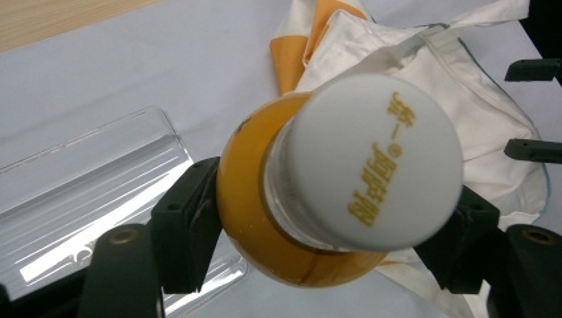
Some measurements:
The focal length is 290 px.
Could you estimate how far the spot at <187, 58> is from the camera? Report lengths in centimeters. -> Approx. 32.1 centimeters.
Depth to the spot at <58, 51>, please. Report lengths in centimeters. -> Approx. 29.5 centimeters.
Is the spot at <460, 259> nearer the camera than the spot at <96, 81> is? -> Yep.
